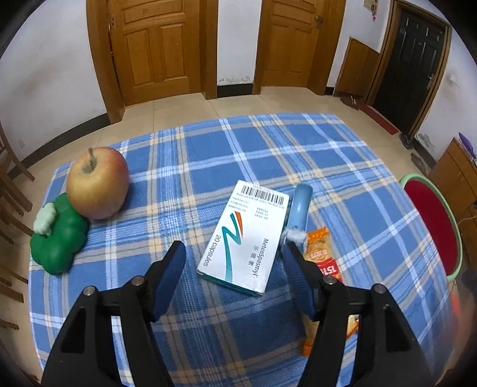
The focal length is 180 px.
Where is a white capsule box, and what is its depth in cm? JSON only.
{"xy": [246, 238], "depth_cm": 13.2}
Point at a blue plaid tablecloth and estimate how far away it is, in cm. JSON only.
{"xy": [268, 148], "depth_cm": 22.6}
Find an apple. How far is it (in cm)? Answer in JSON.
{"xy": [97, 183], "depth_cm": 12.2}
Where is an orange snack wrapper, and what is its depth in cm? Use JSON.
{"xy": [323, 253], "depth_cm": 12.8}
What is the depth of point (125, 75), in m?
1.168
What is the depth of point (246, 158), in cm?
21.2
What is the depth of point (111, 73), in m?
1.015
